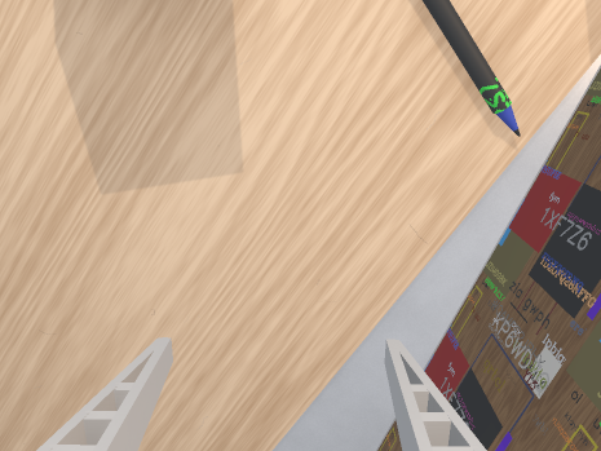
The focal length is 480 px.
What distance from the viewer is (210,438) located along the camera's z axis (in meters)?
0.254

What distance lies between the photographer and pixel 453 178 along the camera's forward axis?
206 millimetres

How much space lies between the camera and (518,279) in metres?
0.726

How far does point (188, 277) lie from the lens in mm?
223

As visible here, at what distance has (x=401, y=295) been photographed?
229 millimetres

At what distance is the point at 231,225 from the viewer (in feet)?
0.702

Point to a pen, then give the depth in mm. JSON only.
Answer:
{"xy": [446, 16], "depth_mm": 176}

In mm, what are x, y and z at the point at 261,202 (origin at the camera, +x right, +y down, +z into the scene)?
(-17, -11, 210)

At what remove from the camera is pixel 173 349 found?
23.6cm

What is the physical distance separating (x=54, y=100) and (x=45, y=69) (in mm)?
12

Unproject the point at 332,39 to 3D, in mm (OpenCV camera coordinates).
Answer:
(13, -75, 187)

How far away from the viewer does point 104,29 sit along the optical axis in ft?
0.611
